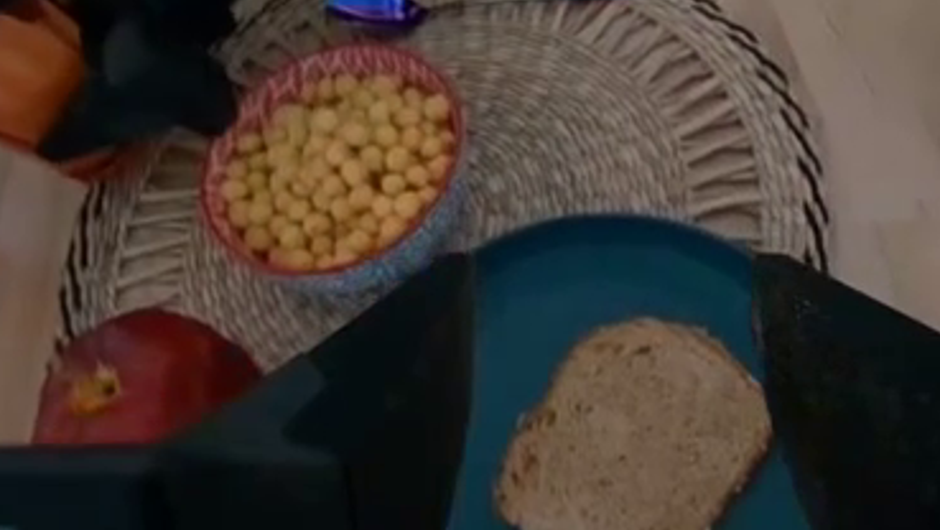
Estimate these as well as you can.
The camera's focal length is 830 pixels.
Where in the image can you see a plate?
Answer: <548, 301>
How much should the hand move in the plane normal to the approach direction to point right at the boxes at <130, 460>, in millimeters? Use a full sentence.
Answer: The camera can't see the boxes from here.
